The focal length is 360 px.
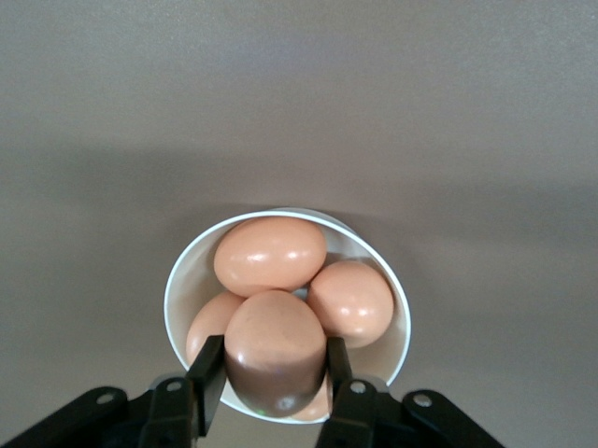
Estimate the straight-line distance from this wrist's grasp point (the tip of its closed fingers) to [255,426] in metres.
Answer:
0.134

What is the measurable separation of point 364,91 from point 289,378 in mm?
136

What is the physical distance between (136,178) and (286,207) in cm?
8.9

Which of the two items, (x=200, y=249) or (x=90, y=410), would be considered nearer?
(x=90, y=410)

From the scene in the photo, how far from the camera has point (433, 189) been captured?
19.1cm

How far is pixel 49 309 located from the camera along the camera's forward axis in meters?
0.249

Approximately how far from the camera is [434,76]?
0.565 ft

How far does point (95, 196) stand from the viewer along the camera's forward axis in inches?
8.46

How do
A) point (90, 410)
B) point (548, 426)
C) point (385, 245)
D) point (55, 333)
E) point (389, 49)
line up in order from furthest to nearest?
point (55, 333), point (548, 426), point (385, 245), point (389, 49), point (90, 410)

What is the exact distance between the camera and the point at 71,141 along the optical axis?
0.671ft

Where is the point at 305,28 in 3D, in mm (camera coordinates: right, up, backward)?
(2, 94, -172)

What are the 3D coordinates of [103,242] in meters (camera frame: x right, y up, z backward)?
(-0.124, -0.010, -0.225)

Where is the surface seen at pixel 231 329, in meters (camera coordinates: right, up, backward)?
(-0.030, -0.044, -0.152)

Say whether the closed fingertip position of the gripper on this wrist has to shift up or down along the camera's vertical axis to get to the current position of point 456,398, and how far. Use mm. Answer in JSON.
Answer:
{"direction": "down", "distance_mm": 53}

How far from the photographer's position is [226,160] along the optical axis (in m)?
0.198

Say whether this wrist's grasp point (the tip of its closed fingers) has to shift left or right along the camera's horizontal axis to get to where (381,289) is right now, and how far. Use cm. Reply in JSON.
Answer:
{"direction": "right", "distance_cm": 5.0}

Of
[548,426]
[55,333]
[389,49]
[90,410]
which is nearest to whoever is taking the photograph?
[90,410]

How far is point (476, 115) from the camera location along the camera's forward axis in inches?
6.93

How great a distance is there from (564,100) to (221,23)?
0.168 m

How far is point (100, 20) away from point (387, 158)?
0.530ft

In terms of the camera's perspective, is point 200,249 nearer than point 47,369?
Yes

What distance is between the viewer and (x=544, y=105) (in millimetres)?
171

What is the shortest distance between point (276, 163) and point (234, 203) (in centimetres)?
3.3

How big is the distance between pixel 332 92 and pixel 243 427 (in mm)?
240

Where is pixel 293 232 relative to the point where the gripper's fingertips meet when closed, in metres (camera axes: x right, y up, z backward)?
(0.007, 0.056, -0.014)

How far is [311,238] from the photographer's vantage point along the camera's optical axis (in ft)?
0.595

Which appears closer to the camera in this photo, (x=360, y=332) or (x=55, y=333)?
(x=360, y=332)
